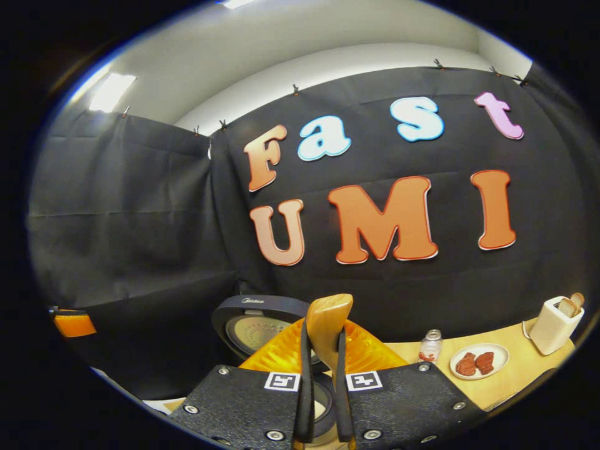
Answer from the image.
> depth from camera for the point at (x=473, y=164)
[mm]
About 466 mm.
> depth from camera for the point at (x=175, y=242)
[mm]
About 829 mm.
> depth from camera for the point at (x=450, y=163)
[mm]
About 513 mm.
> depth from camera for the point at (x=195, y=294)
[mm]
About 815 mm.
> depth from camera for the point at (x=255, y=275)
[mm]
About 1043 mm.
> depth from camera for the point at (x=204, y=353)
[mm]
About 719 mm.
